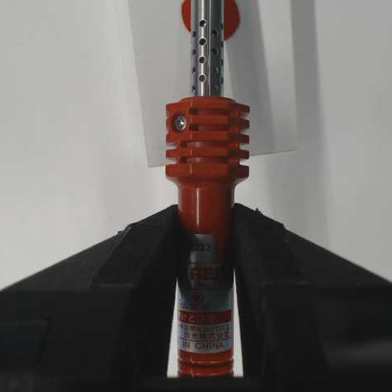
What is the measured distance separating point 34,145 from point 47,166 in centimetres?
1.0

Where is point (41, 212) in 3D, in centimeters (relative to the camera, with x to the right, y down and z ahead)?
(-6.4, 0.7, 22.3)

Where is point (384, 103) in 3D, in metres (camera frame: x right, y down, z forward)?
(0.079, -0.039, 0.222)

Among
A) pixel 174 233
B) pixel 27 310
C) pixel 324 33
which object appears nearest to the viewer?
pixel 27 310

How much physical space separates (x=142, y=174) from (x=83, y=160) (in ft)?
0.081

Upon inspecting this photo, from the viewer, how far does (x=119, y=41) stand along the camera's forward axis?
0.213m

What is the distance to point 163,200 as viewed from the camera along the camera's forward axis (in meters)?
0.223

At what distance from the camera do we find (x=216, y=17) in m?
0.154

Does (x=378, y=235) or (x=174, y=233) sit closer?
(x=174, y=233)

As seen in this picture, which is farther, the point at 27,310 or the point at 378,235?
the point at 378,235

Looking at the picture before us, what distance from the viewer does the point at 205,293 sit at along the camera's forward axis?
0.482 ft

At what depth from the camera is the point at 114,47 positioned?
21.4 cm

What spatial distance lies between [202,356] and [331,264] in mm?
65

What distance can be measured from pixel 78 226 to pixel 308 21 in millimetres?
127

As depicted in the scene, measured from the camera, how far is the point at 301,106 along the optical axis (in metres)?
0.221

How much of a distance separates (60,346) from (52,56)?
0.550ft

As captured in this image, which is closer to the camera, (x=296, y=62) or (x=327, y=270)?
(x=327, y=270)

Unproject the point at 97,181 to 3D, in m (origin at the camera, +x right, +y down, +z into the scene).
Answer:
(-0.041, -0.006, 0.222)

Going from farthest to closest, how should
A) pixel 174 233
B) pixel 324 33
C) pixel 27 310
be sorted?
pixel 324 33 → pixel 174 233 → pixel 27 310

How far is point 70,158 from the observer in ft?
0.722

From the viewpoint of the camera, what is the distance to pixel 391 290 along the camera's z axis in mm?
80

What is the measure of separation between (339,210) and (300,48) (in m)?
0.070

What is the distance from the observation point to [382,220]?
229mm
